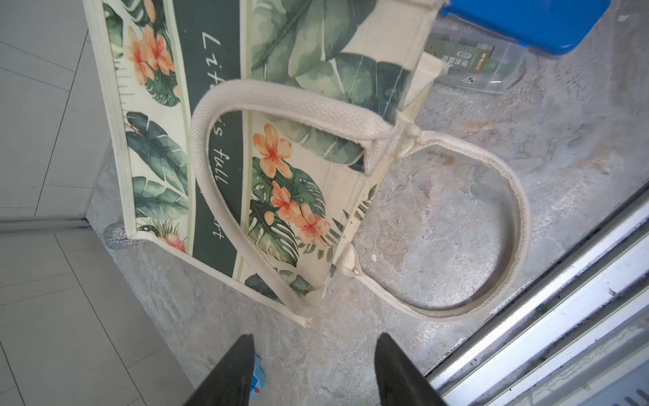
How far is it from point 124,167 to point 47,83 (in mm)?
370

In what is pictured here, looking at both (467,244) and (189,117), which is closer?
(189,117)

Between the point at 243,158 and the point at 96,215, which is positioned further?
the point at 96,215

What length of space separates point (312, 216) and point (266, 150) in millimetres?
60

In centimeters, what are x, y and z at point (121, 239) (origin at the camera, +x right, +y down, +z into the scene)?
(-36.9, 4.9, 43.0)

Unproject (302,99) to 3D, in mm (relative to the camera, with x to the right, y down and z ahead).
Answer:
(-7, -53, 114)

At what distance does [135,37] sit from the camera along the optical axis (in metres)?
0.173

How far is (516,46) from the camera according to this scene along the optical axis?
22.9 centimetres

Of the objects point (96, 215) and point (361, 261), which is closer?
point (361, 261)

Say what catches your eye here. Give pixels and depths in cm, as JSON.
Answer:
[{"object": "handle", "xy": [281, 102], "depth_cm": 11.9}]

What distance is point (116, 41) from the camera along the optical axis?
0.178 meters

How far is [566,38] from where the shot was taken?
0.211 m

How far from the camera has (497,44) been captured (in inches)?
9.22

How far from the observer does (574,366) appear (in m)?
0.222

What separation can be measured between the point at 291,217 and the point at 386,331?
201 millimetres

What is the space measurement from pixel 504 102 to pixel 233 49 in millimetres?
264

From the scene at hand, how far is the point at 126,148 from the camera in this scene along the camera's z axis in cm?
22.2

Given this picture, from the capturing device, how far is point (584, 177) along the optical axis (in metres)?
0.215
